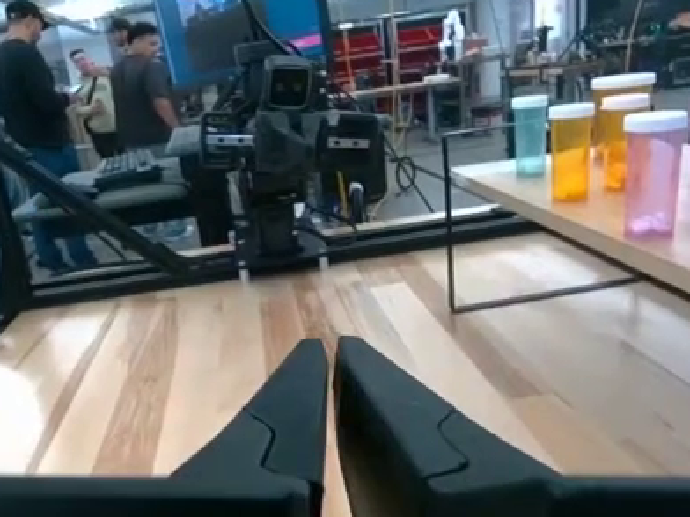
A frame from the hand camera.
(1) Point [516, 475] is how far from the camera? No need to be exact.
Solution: That's 6 centimeters.
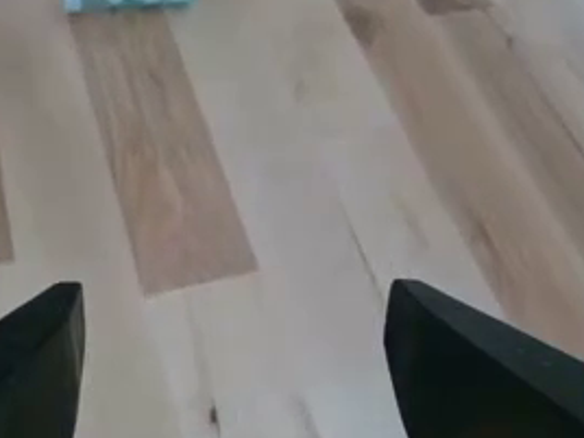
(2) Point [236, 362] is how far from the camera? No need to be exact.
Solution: That's 26 centimeters.
